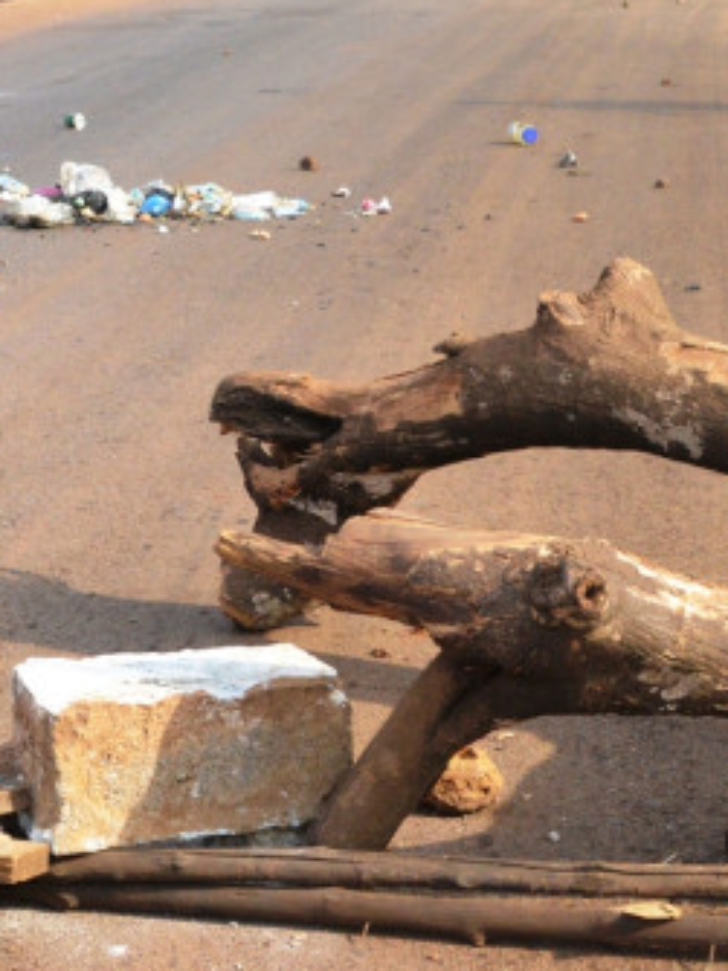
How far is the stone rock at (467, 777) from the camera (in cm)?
413.7
